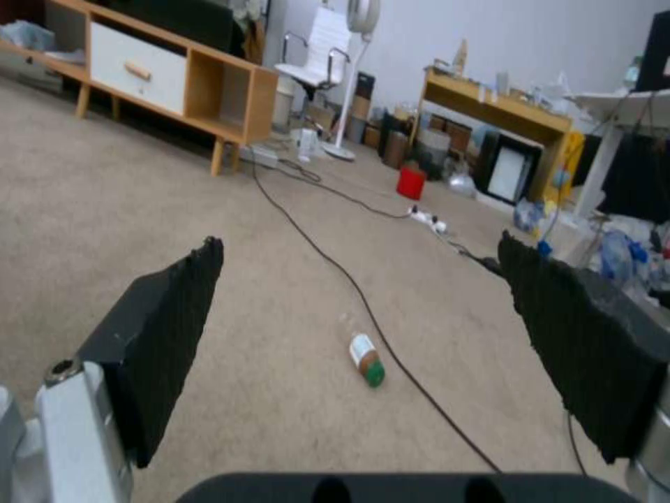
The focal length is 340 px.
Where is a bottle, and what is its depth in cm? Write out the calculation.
Location: (366, 358)
Opposite edges: (343, 315), (380, 384)
Span in pixels = sqrt((380 - 343)^2 + (384 - 315)^2) = 78 px
Real span ≈ 16.2 cm
Depth = focal length * real span / span in pixels = 340 * 16.2 / 78 = 70.6 cm
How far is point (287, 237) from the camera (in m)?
1.180
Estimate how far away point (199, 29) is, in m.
1.613
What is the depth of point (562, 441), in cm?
73.7
